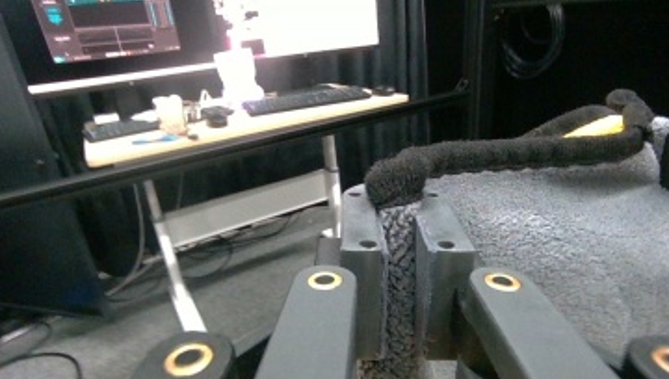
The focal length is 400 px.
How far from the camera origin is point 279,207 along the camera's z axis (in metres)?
1.752

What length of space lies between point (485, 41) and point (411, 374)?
4.643ft

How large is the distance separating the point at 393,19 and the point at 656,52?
1460mm

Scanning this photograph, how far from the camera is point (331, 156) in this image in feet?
5.794

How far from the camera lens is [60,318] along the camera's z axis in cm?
161.4

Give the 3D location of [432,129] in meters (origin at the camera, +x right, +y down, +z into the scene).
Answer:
(0.376, -0.232, 1.543)

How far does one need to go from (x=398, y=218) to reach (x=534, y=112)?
1477mm

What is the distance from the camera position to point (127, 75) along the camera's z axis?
132.9 centimetres

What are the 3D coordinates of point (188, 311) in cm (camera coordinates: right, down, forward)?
(-54.0, 45.2, 150.8)

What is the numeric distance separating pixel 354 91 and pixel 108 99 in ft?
3.142

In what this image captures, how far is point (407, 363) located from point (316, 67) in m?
2.049

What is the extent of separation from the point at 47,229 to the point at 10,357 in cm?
53.1

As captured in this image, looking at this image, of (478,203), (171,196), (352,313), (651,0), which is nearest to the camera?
(352,313)

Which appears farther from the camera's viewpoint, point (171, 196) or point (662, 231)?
point (171, 196)

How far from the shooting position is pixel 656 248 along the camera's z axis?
13.5 centimetres

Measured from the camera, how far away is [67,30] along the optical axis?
1.210 meters

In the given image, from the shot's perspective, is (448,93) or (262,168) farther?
(262,168)

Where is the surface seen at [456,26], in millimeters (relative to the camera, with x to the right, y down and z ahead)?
(424, -566, 1391)

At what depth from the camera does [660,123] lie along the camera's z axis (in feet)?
0.496

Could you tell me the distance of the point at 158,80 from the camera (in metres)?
1.399

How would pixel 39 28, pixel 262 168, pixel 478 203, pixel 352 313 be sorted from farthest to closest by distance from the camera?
pixel 262 168 → pixel 39 28 → pixel 478 203 → pixel 352 313

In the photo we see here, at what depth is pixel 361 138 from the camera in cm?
230.2

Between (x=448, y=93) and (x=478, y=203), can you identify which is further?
(x=448, y=93)
